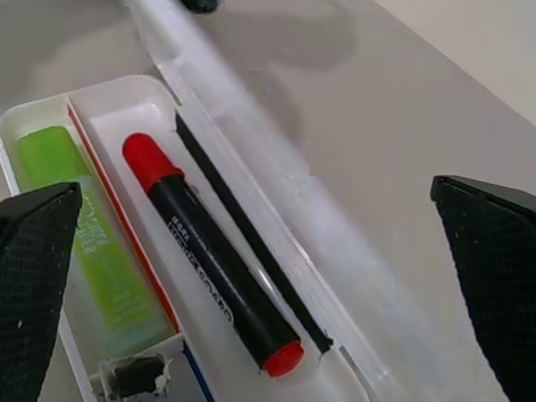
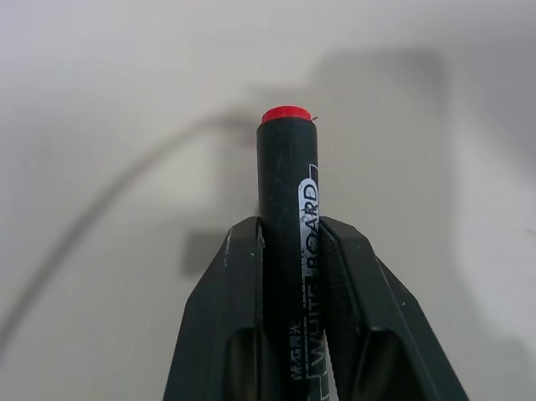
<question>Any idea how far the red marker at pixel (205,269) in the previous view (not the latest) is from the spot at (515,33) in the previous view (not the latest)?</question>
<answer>approx. 30.9 cm</answer>
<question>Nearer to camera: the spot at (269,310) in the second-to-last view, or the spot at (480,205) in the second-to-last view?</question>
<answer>the spot at (480,205) in the second-to-last view</answer>
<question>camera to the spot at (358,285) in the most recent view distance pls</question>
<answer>approx. 6.5 cm</answer>
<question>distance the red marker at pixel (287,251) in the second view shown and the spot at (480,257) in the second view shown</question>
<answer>approx. 6.6 cm</answer>
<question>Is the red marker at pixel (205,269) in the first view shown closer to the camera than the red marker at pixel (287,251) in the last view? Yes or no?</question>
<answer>no</answer>
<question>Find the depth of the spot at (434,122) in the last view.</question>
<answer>approx. 11.7 cm</answer>
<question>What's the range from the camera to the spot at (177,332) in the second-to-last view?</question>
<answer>approx. 20.1 cm</answer>
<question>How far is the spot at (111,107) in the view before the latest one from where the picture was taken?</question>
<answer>approx. 26.3 cm</answer>
